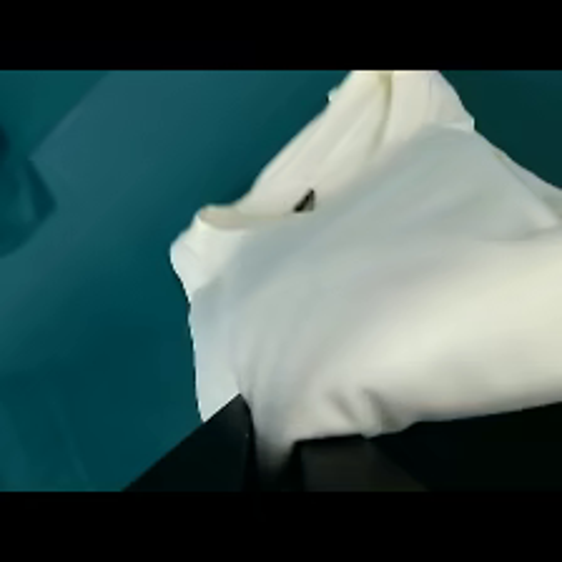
[INFO] the spot at (68,166) camera distance: 19.4 in
[INFO] the spot at (176,400) camera distance: 17.8 in
[INFO] the spot at (81,377) camera distance: 19.2 in
[INFO] the spot at (171,304) camera distance: 17.9 in
[INFO] the spot at (84,339) camera distance: 19.2 in
[INFO] the spot at (106,450) camera distance: 18.8 in
[INFO] camera range to the spot at (23,186): 20.2 in
